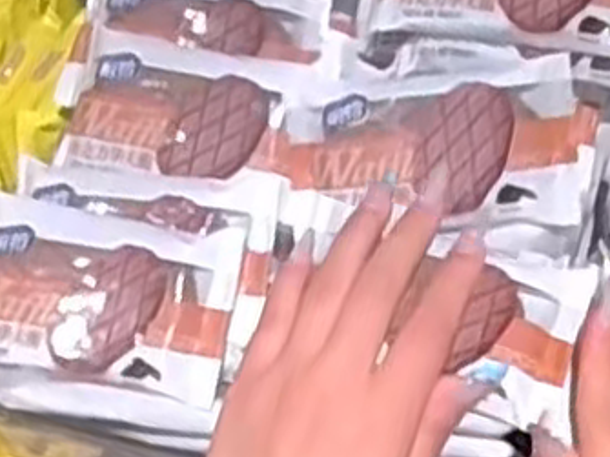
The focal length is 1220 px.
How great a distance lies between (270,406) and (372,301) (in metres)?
0.051

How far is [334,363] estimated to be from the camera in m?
0.419

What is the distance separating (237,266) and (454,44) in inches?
4.76

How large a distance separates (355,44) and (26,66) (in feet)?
0.626

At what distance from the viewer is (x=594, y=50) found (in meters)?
0.463

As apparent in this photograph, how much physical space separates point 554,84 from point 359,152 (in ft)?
0.262

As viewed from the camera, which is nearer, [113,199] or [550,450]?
[550,450]

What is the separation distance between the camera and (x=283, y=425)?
413 mm

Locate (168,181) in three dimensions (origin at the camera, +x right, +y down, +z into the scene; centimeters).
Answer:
(-5.4, -1.9, 48.2)

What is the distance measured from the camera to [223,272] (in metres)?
0.458

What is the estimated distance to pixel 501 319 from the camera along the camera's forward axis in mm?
438

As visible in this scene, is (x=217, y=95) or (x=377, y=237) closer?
(x=377, y=237)

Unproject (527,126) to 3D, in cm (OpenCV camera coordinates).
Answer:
(8.6, -4.0, 46.8)

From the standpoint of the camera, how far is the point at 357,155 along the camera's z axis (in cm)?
47.3

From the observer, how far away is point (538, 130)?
18.44 inches

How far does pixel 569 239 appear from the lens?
0.480 m

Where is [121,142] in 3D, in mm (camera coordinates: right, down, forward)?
(-74, -35, 495)

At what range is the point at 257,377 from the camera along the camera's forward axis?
43.0 cm

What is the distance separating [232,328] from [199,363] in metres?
0.019

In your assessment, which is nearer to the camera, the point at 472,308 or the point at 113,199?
the point at 472,308

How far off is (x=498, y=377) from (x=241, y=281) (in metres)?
0.108
